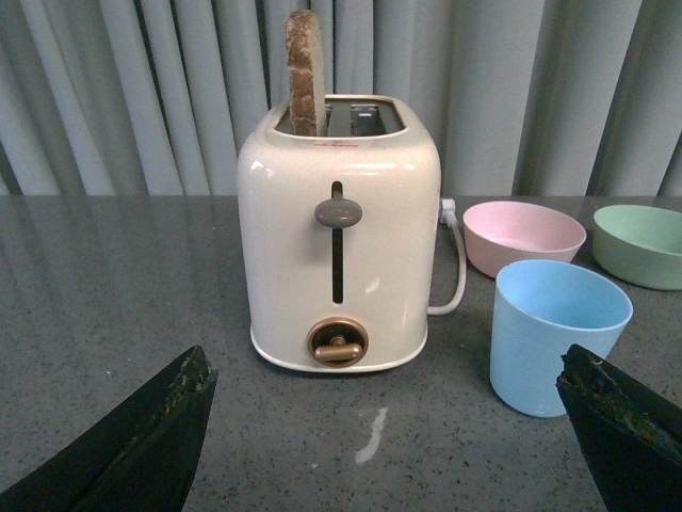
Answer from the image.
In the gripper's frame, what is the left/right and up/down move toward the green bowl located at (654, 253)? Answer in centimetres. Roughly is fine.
right: 28 cm and down: 11 cm
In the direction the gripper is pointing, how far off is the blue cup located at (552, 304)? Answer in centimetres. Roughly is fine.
roughly 16 cm
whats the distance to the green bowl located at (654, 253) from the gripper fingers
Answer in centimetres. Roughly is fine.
roughly 39 cm
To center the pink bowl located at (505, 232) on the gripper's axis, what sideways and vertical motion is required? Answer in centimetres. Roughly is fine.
right: 18 cm and down: 14 cm
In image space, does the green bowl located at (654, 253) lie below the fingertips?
no
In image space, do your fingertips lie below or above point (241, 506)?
above
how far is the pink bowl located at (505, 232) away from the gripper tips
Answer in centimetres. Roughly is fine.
roughly 43 cm
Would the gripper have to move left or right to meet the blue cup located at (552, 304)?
right
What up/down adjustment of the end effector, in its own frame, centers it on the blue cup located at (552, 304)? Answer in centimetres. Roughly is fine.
down: 10 cm
